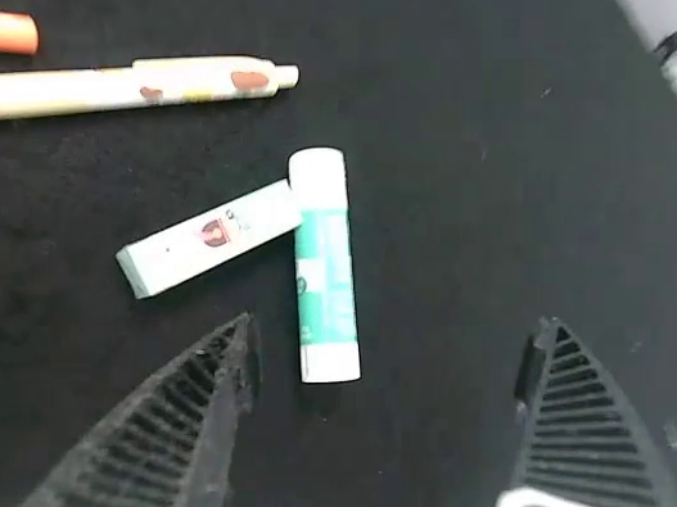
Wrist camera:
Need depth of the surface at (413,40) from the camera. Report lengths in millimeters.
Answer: Around 283 millimeters.
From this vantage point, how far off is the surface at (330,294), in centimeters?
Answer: About 21.0 centimeters.
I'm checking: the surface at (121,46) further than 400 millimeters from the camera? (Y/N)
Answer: N
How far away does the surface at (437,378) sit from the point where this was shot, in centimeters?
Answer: It's about 25.7 centimeters away.
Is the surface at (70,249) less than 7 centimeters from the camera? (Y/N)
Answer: N
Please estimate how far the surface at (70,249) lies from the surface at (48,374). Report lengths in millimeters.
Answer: Around 40 millimeters.
